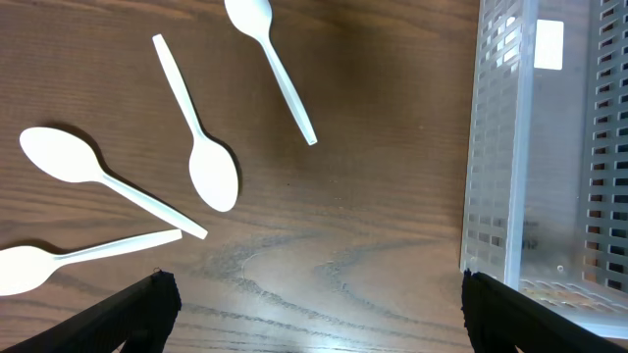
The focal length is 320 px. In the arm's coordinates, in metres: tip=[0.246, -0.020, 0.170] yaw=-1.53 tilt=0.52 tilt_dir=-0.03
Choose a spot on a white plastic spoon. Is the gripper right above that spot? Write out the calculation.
White plastic spoon: pixel (212, 166)
Going straight down, the gripper lands at: (308, 228)
Gap right in the image ≈ -0.084 m
Gap up in the image ≈ 0.053 m
Image right, in the arm's axes = (cos(yaw), sin(yaw)) = (cos(-1.53), sin(-1.53)) = (0.041, -0.999)
Image up, in the arm's axes = (-sin(yaw), cos(yaw)) = (0.999, 0.041)
Move = gap right × image right + gap up × image up = -0.084 × (0.041, -0.999) + 0.053 × (0.999, 0.041) = (0.050, 0.086) m
Target = tip + move = (0.246, -0.020) + (0.050, 0.086) = (0.296, 0.066) m
Distance to move = √(0.050² + 0.086²) = 0.099 m
Lined up (within 0.02 m)? 0.099 ≥ 0.02, so no
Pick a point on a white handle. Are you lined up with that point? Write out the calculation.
White handle: pixel (144, 201)
Going straight down, the gripper lands at: (308, 228)
Gap right in the image ≈ -0.142 m
Gap up in the image ≈ 0.022 m
Image right, in the arm's axes = (cos(yaw), sin(yaw)) = (cos(-1.53), sin(-1.53)) = (0.041, -0.999)
Image up, in the arm's axes = (-sin(yaw), cos(yaw)) = (0.999, 0.041)
Move = gap right × image right + gap up × image up = -0.142 × (0.041, -0.999) + 0.022 × (0.999, 0.041) = (0.016, 0.143) m
Target = tip + move = (0.246, -0.020) + (0.016, 0.143) = (0.262, 0.123) m
Distance to move = √(0.016² + 0.143²) = 0.144 m
Lined up (within 0.02 m)? 0.144 ≥ 0.02, so no
